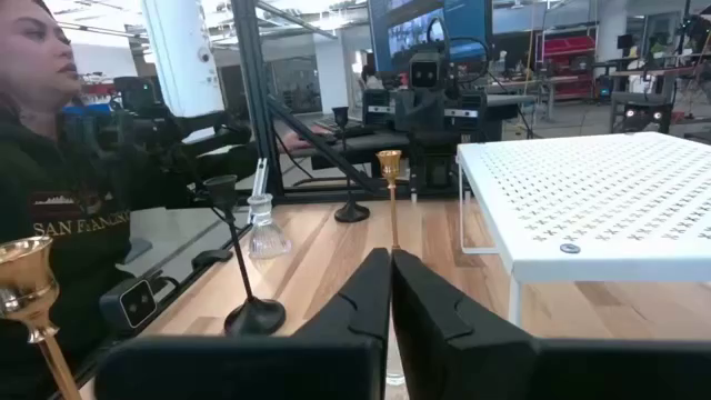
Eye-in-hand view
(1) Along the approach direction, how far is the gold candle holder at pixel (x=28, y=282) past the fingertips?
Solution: 5.0cm
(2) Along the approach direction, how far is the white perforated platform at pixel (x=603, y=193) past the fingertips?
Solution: 14.9cm
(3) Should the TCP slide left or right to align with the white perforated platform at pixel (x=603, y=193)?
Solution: right
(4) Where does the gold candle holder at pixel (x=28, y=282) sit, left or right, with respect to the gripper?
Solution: left
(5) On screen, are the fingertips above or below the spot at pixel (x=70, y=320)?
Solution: above
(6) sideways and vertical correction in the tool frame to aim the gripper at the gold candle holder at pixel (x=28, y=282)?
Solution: left by 16.5cm / down by 4.0cm
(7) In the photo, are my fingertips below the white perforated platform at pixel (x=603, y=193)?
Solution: yes
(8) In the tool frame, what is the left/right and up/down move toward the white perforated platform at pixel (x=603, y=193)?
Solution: right by 16.7cm / down by 3.0cm
